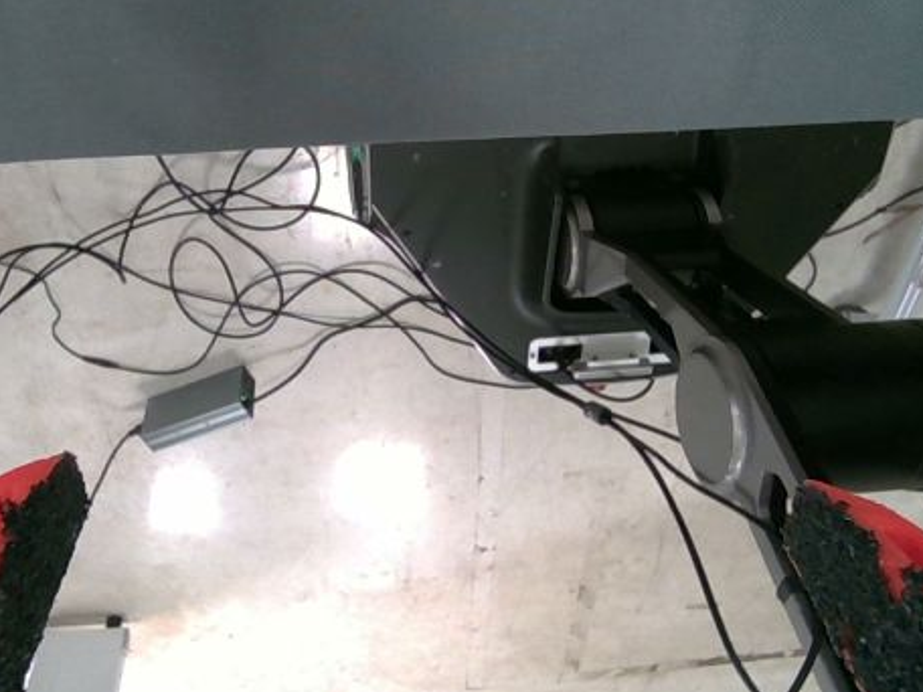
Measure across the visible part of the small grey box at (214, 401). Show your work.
True size ≈ 21.9 cm
Endpoints: (142, 428), (254, 387)
Size in pixels = √((254 − 142)² + (428 − 387)²) = 119 px
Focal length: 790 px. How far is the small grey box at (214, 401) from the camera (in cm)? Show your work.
Distance = focal length × true size ÷ size in pixels = 790 × 21.9 ÷ 119 = 145.4 cm
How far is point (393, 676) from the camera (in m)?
2.20
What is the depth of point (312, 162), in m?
1.20
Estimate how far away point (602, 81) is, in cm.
23.0
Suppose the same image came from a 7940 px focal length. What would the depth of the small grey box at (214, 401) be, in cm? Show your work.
Distance = focal length × true size ÷ size in pixels = 7940 × 21.9 ÷ 119 = 1461.2 cm
